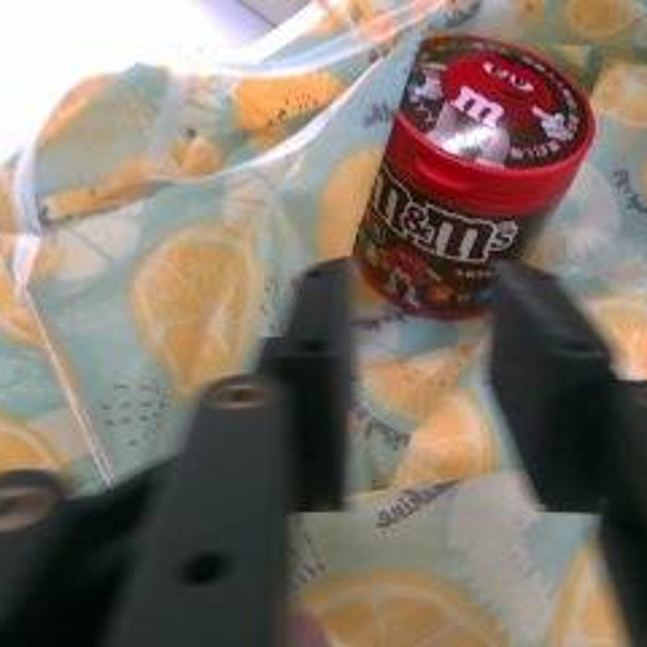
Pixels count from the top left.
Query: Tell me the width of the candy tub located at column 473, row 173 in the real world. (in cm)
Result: Maybe 5.1 centimeters.
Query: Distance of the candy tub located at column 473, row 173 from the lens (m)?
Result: Close to 0.156 meters.
